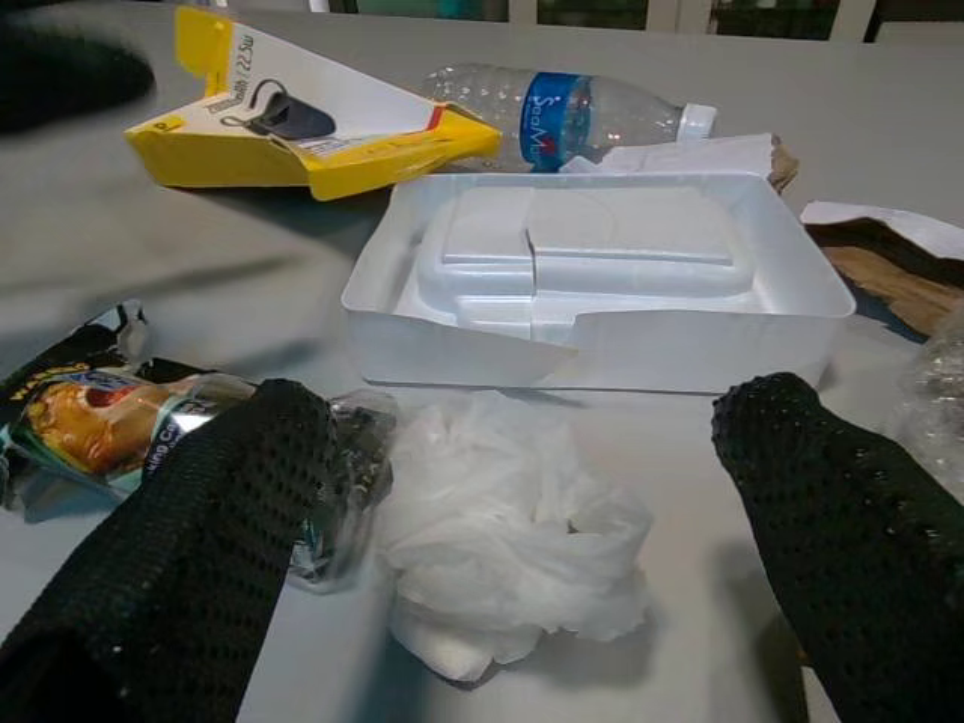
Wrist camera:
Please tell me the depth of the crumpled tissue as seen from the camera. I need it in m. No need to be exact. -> 0.11 m
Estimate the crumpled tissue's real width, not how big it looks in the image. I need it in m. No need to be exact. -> 0.05 m
